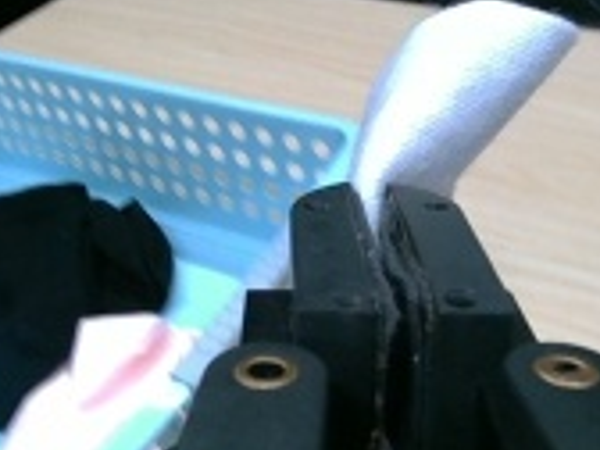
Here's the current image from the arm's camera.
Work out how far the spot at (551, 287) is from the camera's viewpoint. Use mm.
360 millimetres
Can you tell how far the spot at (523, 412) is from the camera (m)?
0.067 metres
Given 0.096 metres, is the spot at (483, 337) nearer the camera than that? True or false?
True
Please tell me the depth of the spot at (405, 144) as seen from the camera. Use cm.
12.2 centimetres
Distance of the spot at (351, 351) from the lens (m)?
0.079 metres
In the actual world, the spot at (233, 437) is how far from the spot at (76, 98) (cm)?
37.4 centimetres
